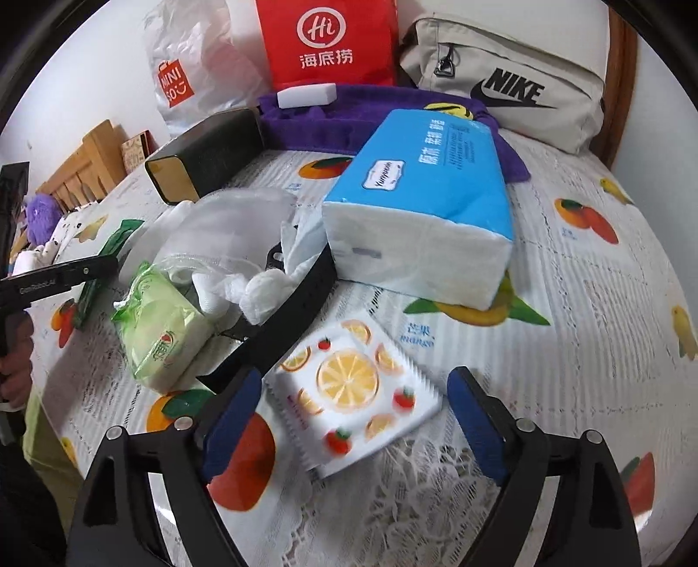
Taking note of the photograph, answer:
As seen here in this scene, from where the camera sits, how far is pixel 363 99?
357 millimetres

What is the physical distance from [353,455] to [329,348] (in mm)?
53

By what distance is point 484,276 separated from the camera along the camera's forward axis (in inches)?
4.59

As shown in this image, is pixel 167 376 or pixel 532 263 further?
pixel 532 263

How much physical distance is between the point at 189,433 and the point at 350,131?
27.0cm

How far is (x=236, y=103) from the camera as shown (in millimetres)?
367

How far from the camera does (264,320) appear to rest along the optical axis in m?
0.126

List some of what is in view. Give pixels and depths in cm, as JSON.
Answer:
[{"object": "white sachet", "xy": [354, 387], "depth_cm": 11.9}, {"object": "green tissue pack", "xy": [161, 331], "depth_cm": 10.8}]

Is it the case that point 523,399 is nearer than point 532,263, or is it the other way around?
point 523,399

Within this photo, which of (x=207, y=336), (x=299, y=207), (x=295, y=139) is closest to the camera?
(x=207, y=336)

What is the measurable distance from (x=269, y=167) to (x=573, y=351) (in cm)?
30.5

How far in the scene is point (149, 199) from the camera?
26.0cm

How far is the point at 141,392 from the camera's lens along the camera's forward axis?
0.119 meters

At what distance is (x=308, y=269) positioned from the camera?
0.140m

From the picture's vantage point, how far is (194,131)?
209 millimetres

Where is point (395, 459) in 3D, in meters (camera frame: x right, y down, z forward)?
(0.017, 0.069, 0.098)

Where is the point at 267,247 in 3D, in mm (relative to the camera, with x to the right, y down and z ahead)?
(-59, -33, 173)

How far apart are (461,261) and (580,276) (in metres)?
0.122
